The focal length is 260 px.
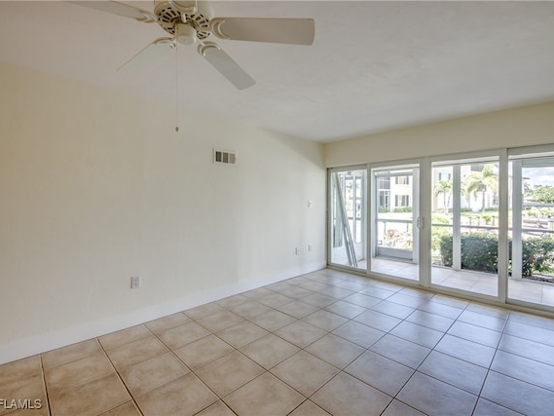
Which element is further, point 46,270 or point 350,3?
point 46,270

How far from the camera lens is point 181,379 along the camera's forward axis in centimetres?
211

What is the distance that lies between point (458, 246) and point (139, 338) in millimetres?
4590

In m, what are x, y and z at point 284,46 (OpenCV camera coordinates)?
(0.07, -1.26, 2.02)

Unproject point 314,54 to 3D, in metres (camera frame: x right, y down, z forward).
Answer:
(0.32, -1.26, 2.12)

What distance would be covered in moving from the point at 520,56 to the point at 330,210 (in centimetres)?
378

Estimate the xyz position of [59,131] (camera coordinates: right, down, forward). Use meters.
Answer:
(-2.11, -0.75, 2.61)

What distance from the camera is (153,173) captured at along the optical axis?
3.17 m

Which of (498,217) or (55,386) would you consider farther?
(498,217)

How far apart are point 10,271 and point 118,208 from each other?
3.25 ft

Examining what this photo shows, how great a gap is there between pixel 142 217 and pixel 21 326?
1379 mm

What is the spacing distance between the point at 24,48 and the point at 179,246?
7.52ft

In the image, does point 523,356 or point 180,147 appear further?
point 180,147

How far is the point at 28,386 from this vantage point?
207 cm

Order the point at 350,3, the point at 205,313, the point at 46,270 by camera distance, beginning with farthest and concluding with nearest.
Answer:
1. the point at 205,313
2. the point at 46,270
3. the point at 350,3

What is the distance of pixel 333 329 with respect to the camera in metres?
2.84

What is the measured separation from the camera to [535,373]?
6.74 ft

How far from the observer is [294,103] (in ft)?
10.5

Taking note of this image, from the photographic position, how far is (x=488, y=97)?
2901mm

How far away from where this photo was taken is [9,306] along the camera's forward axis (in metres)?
2.38

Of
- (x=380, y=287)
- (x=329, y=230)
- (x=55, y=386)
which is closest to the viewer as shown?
(x=55, y=386)

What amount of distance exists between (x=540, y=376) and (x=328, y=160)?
13.8 feet

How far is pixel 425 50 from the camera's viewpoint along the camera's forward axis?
2026mm
